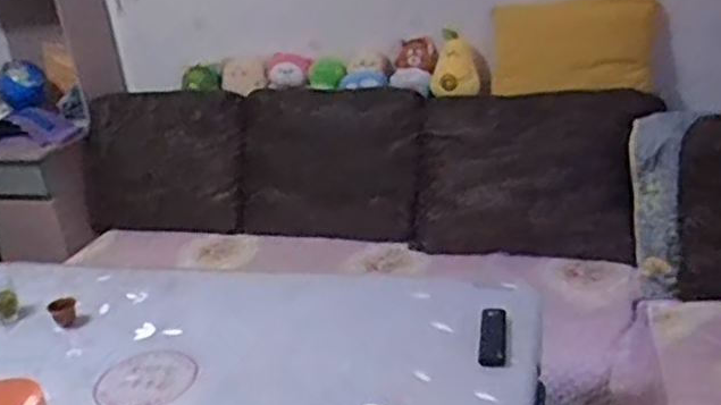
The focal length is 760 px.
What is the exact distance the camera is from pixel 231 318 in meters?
1.484

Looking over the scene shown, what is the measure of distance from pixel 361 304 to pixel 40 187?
4.933ft

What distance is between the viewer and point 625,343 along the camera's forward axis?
1.717 m

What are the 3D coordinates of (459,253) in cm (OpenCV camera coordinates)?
(28.2, 14.7, 219.2)

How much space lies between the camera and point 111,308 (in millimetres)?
1591

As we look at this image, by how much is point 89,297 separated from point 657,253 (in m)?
1.395

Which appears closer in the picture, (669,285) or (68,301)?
(68,301)

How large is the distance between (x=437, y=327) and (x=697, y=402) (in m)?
0.543

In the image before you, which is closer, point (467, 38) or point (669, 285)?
point (669, 285)

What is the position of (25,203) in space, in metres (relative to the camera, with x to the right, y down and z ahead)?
(-1.164, 0.004, 2.581)

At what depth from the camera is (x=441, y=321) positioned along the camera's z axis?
1406mm

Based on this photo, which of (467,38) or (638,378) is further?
(467,38)

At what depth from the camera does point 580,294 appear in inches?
80.47

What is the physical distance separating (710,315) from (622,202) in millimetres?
422

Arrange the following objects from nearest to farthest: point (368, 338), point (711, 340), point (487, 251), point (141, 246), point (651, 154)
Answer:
point (368, 338) → point (711, 340) → point (651, 154) → point (487, 251) → point (141, 246)

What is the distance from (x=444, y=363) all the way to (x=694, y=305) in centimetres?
81.6

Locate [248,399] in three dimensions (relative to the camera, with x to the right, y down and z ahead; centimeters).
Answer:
(-18.0, 31.7, 120.6)

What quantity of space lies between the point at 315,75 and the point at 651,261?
1196 mm

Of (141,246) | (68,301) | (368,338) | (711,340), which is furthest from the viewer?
(141,246)

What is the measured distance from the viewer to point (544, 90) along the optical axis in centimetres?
227.8

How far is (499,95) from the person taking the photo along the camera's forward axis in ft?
7.681

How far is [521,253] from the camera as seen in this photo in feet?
6.893

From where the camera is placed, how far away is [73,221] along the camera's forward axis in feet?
8.522
